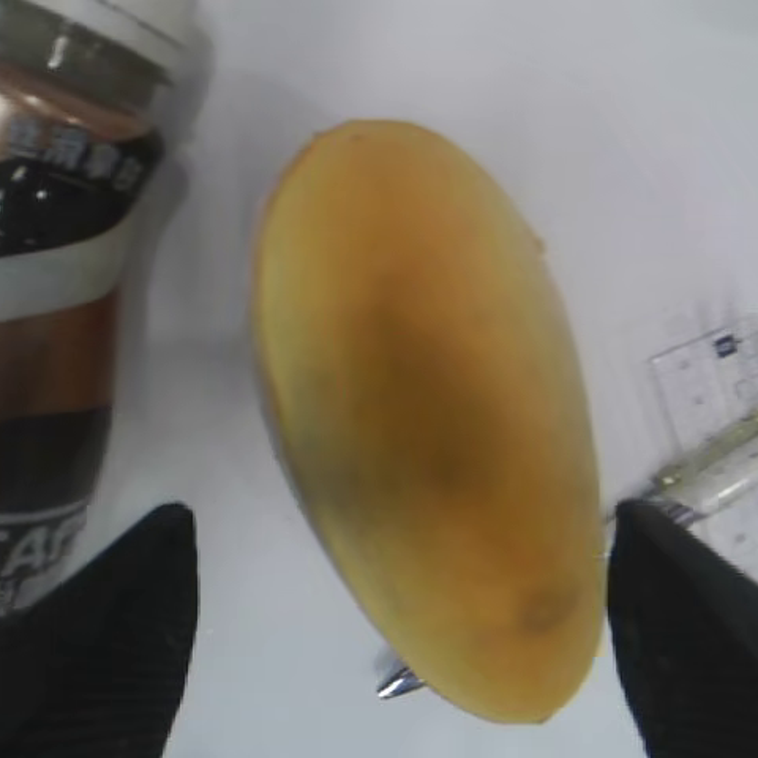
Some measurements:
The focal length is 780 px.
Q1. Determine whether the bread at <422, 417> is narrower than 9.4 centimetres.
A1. yes

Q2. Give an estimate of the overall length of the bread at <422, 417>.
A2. 11.1 centimetres

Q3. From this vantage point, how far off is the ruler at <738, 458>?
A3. 19.4 centimetres

